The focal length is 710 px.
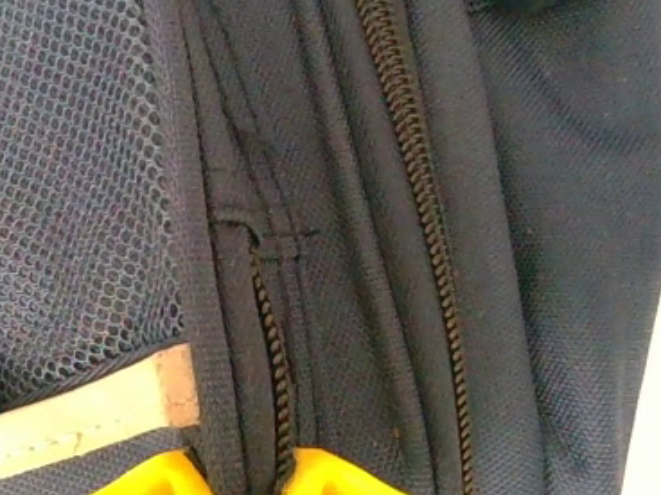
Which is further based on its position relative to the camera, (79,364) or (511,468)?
(511,468)

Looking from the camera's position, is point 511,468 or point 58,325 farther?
point 511,468

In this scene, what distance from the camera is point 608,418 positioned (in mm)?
170

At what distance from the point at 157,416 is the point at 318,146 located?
0.227ft

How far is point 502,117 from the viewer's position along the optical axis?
0.161 meters

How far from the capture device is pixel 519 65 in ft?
0.528

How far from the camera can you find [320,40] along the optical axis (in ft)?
0.463

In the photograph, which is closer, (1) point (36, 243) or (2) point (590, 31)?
(1) point (36, 243)

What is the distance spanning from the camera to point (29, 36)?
96 millimetres

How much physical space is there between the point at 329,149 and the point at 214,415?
0.074m

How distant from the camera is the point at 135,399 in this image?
3.76 inches

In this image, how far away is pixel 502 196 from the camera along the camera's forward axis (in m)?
0.163

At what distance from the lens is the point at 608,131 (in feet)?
0.547

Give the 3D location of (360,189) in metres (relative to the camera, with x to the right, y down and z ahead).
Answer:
(0.006, -0.012, 0.144)

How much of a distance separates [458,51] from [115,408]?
10.0 cm

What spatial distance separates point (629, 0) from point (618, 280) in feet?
0.205

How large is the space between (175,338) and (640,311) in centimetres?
12.1

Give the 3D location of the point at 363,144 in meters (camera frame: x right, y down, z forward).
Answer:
(0.006, -0.021, 0.143)

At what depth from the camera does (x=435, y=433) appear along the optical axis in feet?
0.488

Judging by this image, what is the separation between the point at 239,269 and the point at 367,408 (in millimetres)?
62

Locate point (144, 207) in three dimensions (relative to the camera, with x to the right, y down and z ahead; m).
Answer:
(-0.025, -0.005, 0.093)
